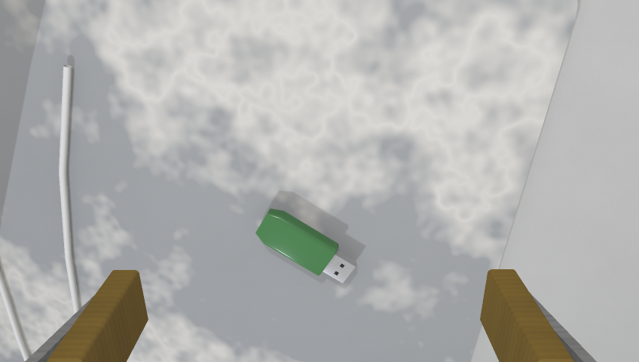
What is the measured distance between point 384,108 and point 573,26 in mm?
75

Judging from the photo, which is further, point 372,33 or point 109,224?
point 109,224

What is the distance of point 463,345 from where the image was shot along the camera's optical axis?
9.18 inches

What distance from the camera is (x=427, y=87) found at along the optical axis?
0.19m

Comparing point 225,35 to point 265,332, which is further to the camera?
point 265,332

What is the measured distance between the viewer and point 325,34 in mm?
185

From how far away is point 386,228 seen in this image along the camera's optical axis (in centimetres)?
21.5

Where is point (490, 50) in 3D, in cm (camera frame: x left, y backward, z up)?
(-6.5, -17.6, 5.0)

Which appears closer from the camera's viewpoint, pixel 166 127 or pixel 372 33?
pixel 372 33

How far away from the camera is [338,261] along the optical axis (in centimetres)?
21.9

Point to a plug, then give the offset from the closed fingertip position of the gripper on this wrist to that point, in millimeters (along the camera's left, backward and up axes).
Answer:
[304, 245], offset (5, -111, -4)

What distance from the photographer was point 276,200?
21.9 centimetres

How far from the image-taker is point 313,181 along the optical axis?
212 mm

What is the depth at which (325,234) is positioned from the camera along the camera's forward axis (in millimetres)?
222

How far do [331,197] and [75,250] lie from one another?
0.489ft

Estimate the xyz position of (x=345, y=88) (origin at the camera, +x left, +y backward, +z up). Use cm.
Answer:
(-1.1, -19.2, 3.8)

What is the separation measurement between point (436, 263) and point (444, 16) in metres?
0.11

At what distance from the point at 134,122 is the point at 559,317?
22.0 cm
